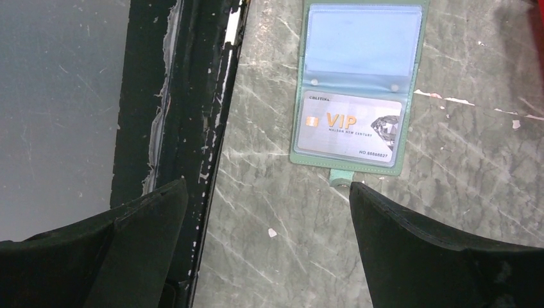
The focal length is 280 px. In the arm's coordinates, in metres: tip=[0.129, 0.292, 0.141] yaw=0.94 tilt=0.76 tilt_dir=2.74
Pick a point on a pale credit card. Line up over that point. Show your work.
Pale credit card: pixel (350, 128)
Going straight down, the gripper lands at: (298, 154)
Error right in the image ≈ 0.048 m
Error up in the image ≈ 0.026 m
Image right, in the arm's axes = (cos(yaw), sin(yaw)) = (cos(0.94), sin(0.94)) = (0.590, 0.808)
Image up, in the arm's axes = (-sin(yaw), cos(yaw)) = (-0.808, 0.590)
Move = error right * image right + error up * image up = 0.048 * (0.590, 0.808) + 0.026 * (-0.808, 0.590) = (0.007, 0.054) m
Goal = tip + move = (0.129, 0.292) + (0.007, 0.054) = (0.136, 0.346) m
Distance to move = sqrt(0.007^2 + 0.054^2) = 0.054 m
Already lined up (within 0.02 m)? 0.054 >= 0.02, so no
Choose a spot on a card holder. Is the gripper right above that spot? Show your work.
Card holder: pixel (361, 41)
Going straight down, the gripper lands at: (298, 154)
Error right in the image ≈ 0.054 m
Error up in the image ≈ 0.102 m
Image right, in the arm's axes = (cos(yaw), sin(yaw)) = (cos(0.94), sin(0.94)) = (0.590, 0.808)
Image up, in the arm's axes = (-sin(yaw), cos(yaw)) = (-0.808, 0.590)
Move = error right * image right + error up * image up = 0.054 * (0.590, 0.808) + 0.102 * (-0.808, 0.590) = (-0.051, 0.104) m
Goal = tip + move = (0.129, 0.292) + (-0.051, 0.104) = (0.078, 0.396) m
Distance to move = sqrt((-0.051)^2 + 0.104^2) = 0.116 m
Lined up (within 0.02 m)? 0.116 >= 0.02, so no
